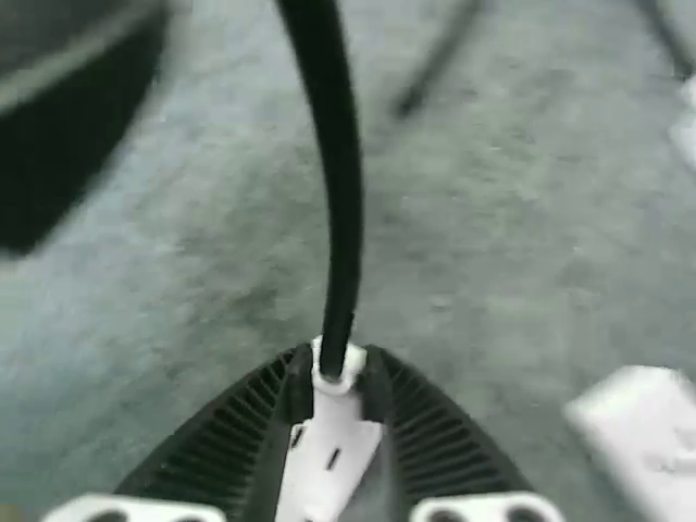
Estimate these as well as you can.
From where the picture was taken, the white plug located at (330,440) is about 14.0cm away.
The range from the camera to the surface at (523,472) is 15.4cm.
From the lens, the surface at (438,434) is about 9.2cm away.
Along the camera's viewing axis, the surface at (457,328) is 15.8cm out.
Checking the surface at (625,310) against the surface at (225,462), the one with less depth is the surface at (225,462).
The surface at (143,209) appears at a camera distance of 16.6cm.
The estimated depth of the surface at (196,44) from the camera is 17.1cm.
